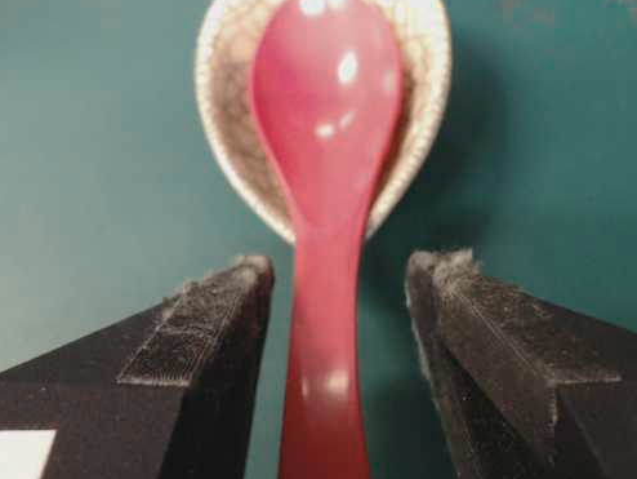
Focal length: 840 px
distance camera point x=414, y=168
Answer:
19.0 cm
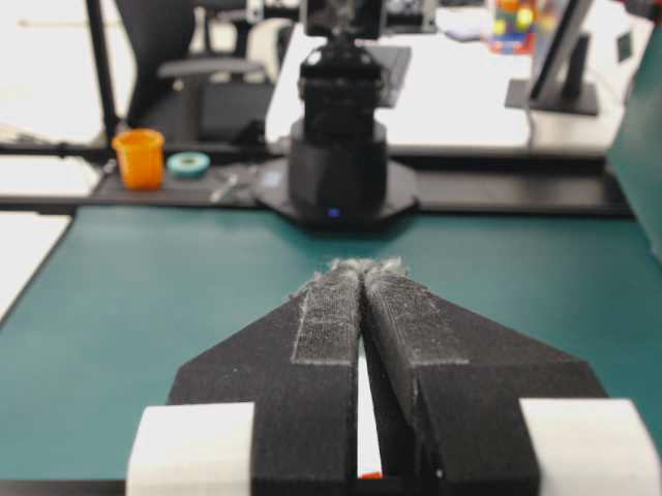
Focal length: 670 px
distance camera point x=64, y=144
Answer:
88.3 cm
